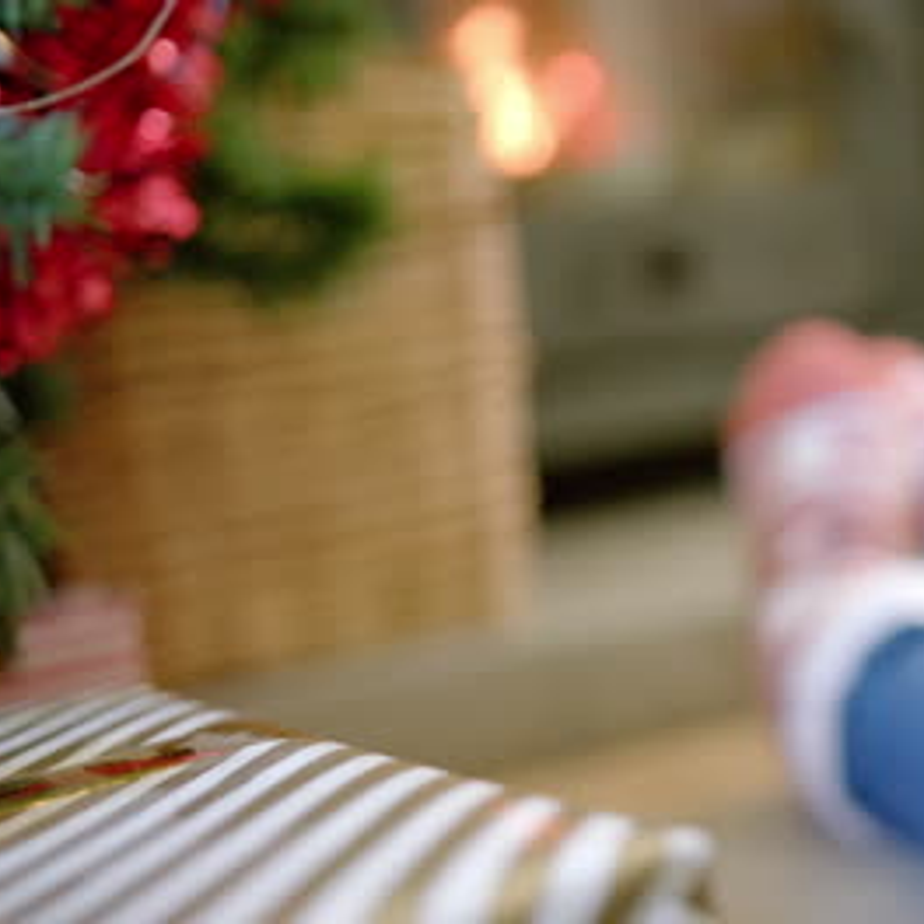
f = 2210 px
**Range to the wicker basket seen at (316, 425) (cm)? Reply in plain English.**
Measured from the camera, the wicker basket seen at (316, 425) is 180 cm away.

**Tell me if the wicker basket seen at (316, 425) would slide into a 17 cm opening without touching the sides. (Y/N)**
N.

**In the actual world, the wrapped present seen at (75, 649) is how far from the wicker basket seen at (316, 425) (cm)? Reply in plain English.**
Straight-line distance, the wrapped present seen at (75, 649) to the wicker basket seen at (316, 425): 43 cm.

